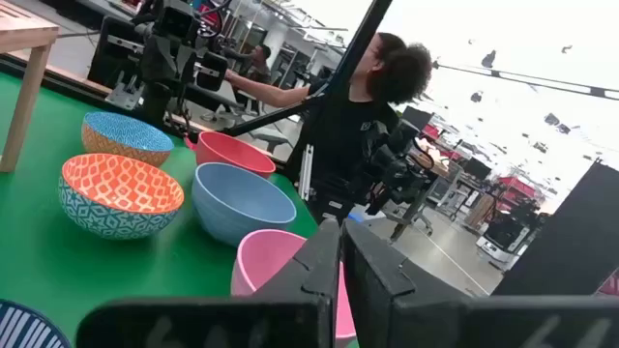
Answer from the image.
Which of point x=524, y=49 and the person at x=372, y=115 is at the front, depth-wise?
person at x=372, y=115
Now find how far point x=524, y=49 is from the person at x=372, y=115. Measure in feet. Digits only.
11.7
How long would a straight line from point x=515, y=58 to point x=481, y=124 be? Measure in feet. Digits only.
2.6
How far back from the lens is point x=516, y=138? Measure in feet. Digits only.
11.4
distance camera point x=553, y=159
Measure in feet. Digits only.
10.8
From where the camera is, is point x=515, y=58 the more distant one compared to point x=53, y=71? (yes/no)
Yes
Camera-to-point x=168, y=258 range? Measure in feet. Digits only.
1.1
distance camera point x=481, y=124
Measure in feet. Digits only.
12.0
